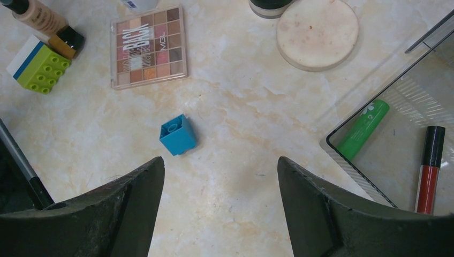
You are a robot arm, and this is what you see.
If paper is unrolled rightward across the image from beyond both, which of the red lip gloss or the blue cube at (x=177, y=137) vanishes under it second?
the red lip gloss
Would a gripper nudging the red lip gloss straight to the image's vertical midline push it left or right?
left
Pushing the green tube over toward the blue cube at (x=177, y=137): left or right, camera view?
left
